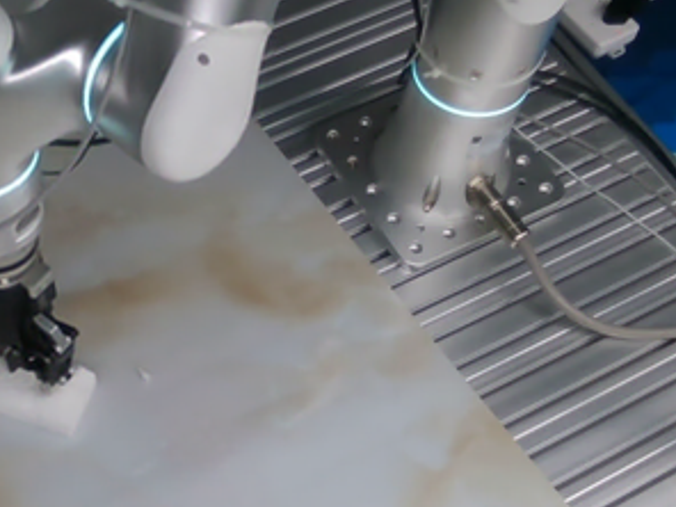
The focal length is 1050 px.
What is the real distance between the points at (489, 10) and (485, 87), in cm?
9.8
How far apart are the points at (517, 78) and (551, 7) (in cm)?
8.9
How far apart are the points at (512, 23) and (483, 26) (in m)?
0.027
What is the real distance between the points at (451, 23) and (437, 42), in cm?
3.1
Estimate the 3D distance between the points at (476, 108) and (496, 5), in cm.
13.5
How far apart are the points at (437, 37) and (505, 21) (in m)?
0.081
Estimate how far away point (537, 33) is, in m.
0.992
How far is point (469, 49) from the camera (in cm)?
100.9
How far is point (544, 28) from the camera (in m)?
0.993
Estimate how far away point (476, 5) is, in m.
0.969
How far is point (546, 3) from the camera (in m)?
0.955
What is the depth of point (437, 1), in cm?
102.0
